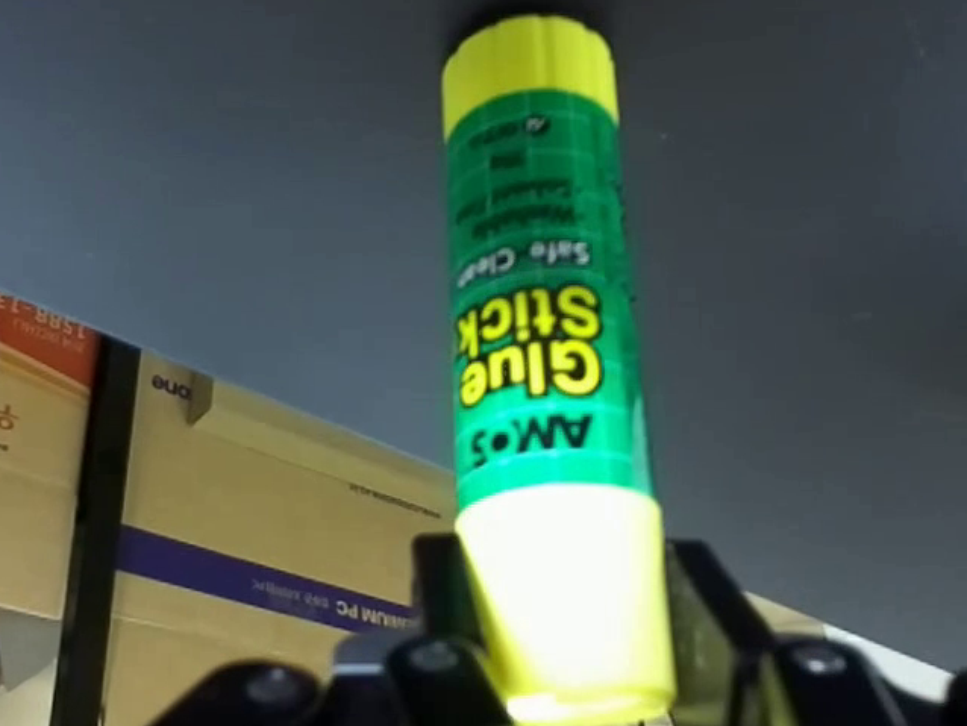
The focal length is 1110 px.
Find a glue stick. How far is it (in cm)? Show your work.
Location: (546, 285)
Edge pixels: (455, 382), (638, 362)
Apparent size = √((638 − 455)² + (382 − 362)²) = 184 px
Actual size ≈ 2.8 cm
Distance = focal length × actual size / apparent size = 1110 × 2.8 / 184 = 16.9 cm
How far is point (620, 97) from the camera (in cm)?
20.8
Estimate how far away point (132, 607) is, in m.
1.293
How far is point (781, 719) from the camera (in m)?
0.119
